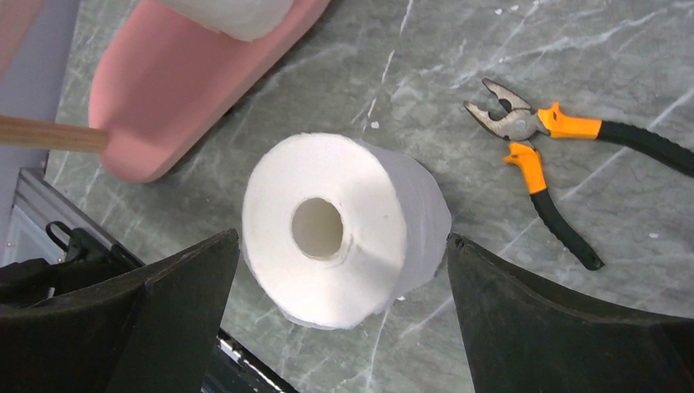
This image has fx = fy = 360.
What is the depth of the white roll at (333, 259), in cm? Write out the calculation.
True size ~ 10.7 cm
Edge pixels: (315, 327), (366, 143)
Size in the image = sqrt((366 - 315)**2 + (327 - 143)**2) = 191 px
Depth = focal length * true size / size in the image = 360 * 10.7 / 191 = 20.2 cm
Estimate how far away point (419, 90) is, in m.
0.28
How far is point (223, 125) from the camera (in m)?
0.38
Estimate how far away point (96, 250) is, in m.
0.47
